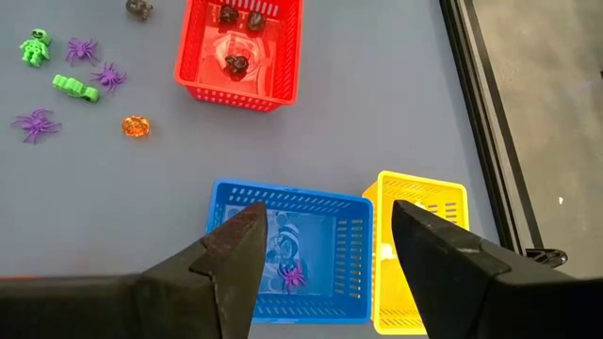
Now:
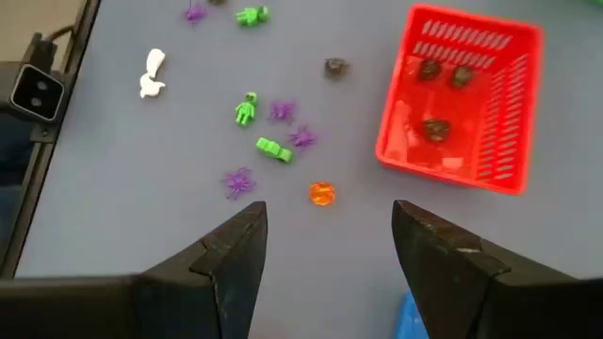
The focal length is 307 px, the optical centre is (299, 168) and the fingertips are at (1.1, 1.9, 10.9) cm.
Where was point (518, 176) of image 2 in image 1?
[292, 90]
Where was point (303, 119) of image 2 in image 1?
[109, 58]
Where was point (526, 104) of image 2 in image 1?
[295, 37]
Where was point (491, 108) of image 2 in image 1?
[280, 47]
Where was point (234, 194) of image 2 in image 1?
[33, 137]
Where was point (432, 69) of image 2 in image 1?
[230, 13]
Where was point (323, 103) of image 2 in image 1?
[130, 44]
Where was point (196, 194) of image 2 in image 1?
out of view
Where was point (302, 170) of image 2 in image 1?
[114, 108]
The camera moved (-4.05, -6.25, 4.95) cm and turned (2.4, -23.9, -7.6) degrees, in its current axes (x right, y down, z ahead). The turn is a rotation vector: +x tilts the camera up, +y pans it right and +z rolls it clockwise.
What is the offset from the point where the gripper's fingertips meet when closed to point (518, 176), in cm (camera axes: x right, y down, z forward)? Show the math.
In image 1: (292, 90)
Lens distortion: small
With the camera's turn undone = (292, 90) rotated by (-2.4, 23.9, 7.6) degrees = (437, 106)
Parallax in x = 437 - 518 = -81 px
Pixels from centre = 437 - 299 = 138 px
Depth = (focal length * move right - pixels from centre * move ahead) / parallax = (307 * (-4.05) - 138 * 4.95) / (-81) = (-1243.35 - 683.1) / (-81) = -1926.45 / (-81) = 23.8 cm
Right of the camera: about 17.2 cm
Down from the camera: about 0.7 cm
Offset = (right, down, depth) - fingertips = (17.2, 0.7, 23.8) - (1.1, 1.9, 10.9) = (16.1, -1.2, 12.9) cm
If I closed now, would that point be between the fingertips? no
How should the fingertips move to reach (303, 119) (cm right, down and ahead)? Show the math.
In image 1: (109, 58)
Lens distortion: small
With the camera's turn undone = (109, 58) rotated by (-2.4, 23.9, 7.6) degrees = (270, 73)
Parallax in y = 73 - 119 = -46 px
Pixels from centre = 73 - 168 = -95 px
Depth = (focal length * move down - pixels from centre * move ahead) / parallax = (307 * (-6.25) - (-95) * 4.95) / (-46) = (-1918.75 - (-470.25)) / (-46) = -1448.5 / (-46) = 31.5 cm
Right of the camera = (x - centre x) * depth / focal length = (303 - 299) * 31.5 / 307 = 0.4 cm
Down from the camera = (y - centre y) * depth / focal length = (119 - 168) * 31.5 / 307 = -5.0 cm
Offset = (right, down, depth) - fingertips = (0.4, -5.0, 31.5) - (1.1, 1.9, 10.9) = (-0.7, -6.9, 20.6) cm
If I closed now, would that point be between the fingertips? no
